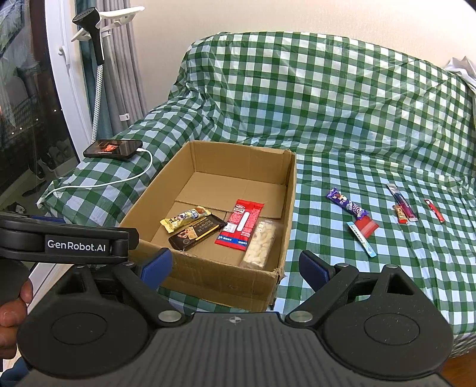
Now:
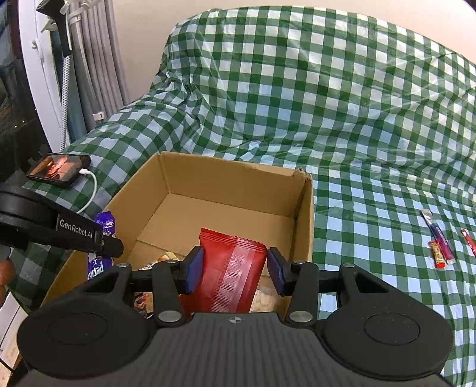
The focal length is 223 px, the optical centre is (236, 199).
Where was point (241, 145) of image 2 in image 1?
[245, 140]
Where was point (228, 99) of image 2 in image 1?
[235, 105]
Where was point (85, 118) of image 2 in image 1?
[111, 119]
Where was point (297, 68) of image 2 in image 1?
[287, 81]
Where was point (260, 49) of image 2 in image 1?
[259, 67]
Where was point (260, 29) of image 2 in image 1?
[259, 51]
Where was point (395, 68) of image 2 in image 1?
[363, 77]
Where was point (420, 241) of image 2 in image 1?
[385, 205]
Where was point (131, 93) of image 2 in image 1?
[147, 99]
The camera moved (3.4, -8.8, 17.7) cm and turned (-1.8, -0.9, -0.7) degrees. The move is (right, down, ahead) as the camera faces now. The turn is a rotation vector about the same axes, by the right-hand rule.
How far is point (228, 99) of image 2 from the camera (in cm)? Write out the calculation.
Same point in image 1: (235, 105)
Lens distortion: too large to triangulate
Depth by eye ≈ 57.8 cm
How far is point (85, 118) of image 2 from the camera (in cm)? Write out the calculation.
Same point in image 1: (111, 119)
Lens distortion: too large to triangulate
Depth by eye ≈ 68.7 cm
